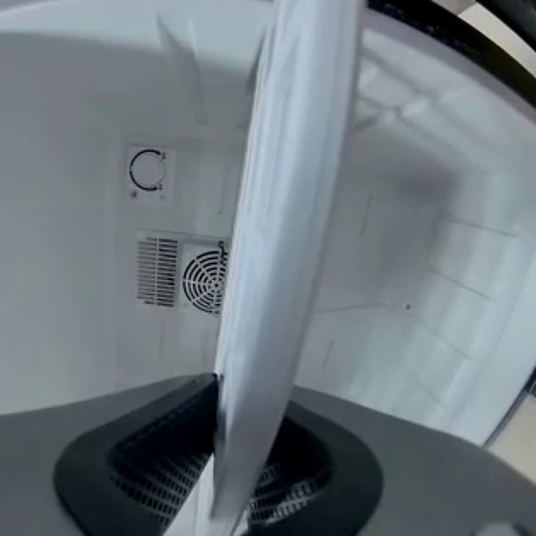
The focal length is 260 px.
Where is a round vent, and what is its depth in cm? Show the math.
Position in the image: (203, 275)
Edges: (204, 253), (204, 311)
Size in pixels = 311 - 253 = 58 px
Real size: about 7.5 cm
Depth = focal length * real size / size in pixels = 260 * 7.5 / 58 = 33.6 cm
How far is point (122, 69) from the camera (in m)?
0.122
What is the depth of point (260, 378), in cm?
6.4
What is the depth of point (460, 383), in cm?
20.9
